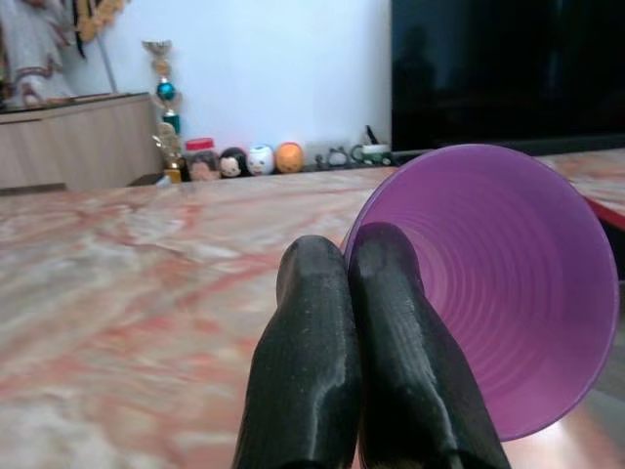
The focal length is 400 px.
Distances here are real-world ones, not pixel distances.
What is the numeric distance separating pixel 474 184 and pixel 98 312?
15.59 inches

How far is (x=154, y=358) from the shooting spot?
1.077ft

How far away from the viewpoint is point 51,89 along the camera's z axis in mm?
1225

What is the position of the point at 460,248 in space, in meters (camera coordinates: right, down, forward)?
(0.055, 0.005, 0.148)

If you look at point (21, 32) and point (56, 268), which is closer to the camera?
point (56, 268)

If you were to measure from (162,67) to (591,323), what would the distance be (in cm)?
154.6

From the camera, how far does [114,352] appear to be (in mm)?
340

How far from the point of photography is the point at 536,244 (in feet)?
0.41

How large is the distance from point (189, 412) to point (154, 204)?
0.54 m

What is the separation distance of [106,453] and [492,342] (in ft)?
0.79

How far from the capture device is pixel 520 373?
118 millimetres

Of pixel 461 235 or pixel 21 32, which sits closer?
pixel 461 235

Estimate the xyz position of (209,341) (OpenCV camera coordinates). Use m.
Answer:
(-0.088, 0.091, 0.343)

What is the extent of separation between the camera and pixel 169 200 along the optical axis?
2.456 feet

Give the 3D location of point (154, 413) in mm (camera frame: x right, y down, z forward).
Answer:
(-108, 123, 274)

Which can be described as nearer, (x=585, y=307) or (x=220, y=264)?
(x=585, y=307)

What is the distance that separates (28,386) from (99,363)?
0.163 ft

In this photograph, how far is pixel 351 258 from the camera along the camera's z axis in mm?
92

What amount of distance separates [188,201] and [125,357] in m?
0.43

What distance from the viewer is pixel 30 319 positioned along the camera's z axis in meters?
0.40

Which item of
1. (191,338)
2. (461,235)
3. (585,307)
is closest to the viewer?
(585,307)

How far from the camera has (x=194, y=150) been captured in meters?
1.35

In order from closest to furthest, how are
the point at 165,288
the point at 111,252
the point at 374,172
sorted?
the point at 165,288 < the point at 111,252 < the point at 374,172
